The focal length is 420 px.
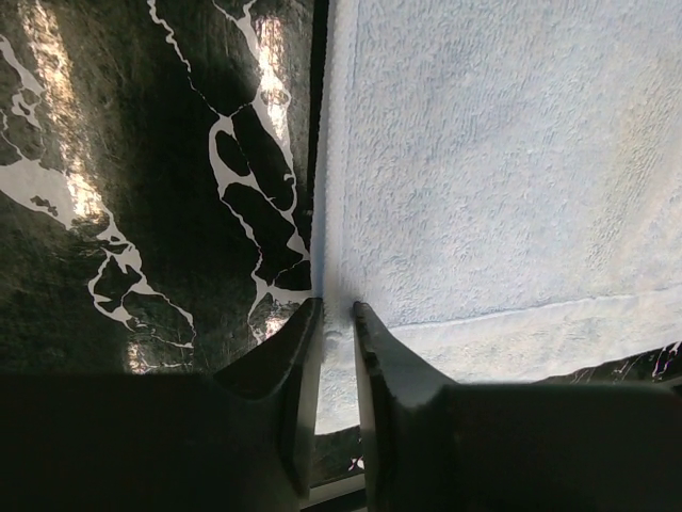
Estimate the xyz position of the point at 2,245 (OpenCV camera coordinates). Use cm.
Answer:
(-9.1, -0.4, 11.0)

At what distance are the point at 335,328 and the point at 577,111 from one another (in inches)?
4.57

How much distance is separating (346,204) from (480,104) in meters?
0.05

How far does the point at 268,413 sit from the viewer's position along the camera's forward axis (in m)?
0.05

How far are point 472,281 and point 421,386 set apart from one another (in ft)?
0.35

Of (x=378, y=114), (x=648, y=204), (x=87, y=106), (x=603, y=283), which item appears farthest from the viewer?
(x=603, y=283)

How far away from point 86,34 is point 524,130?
0.13 meters

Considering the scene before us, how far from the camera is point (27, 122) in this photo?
9.8 cm

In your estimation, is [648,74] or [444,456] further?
[648,74]

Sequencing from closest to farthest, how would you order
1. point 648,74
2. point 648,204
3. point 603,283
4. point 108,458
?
point 108,458 < point 648,74 < point 648,204 < point 603,283

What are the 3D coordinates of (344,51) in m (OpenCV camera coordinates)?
(0.001, -0.054, 0.108)

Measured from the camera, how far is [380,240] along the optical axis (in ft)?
0.48

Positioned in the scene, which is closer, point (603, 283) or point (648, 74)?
point (648, 74)

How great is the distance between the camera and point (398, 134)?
0.13m

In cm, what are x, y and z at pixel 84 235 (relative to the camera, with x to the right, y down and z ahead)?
(-7.3, -0.7, 11.6)

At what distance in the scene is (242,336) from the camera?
154 mm

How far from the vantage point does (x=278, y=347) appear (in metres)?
0.10

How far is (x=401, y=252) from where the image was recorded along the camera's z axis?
0.15 m

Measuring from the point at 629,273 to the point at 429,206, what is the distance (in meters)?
0.13

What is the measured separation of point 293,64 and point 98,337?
105 millimetres

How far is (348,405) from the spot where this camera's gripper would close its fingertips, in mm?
63

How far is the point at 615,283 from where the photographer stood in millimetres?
207

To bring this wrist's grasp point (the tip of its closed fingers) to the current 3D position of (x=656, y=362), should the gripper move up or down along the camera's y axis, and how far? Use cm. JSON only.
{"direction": "down", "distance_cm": 5.4}

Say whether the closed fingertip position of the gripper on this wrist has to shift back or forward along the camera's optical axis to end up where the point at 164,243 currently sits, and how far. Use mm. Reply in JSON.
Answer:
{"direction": "back", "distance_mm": 24}

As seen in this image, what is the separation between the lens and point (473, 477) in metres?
0.03

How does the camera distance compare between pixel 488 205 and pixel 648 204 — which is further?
pixel 648 204

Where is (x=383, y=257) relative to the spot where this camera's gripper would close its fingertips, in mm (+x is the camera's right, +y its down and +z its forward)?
(16, -20, 1)
